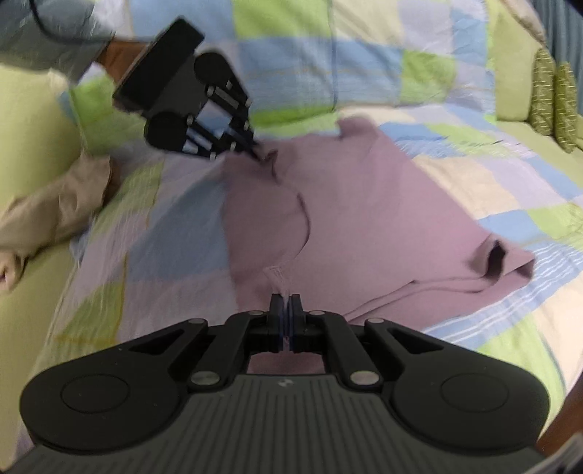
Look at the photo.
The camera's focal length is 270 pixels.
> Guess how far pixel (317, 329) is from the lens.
9.2 cm from the camera.
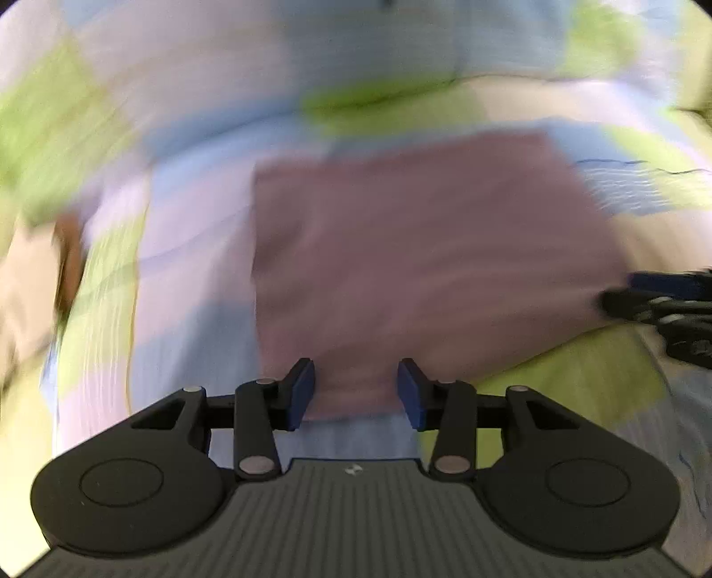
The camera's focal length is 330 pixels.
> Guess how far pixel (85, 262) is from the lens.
22.6 cm from the camera.
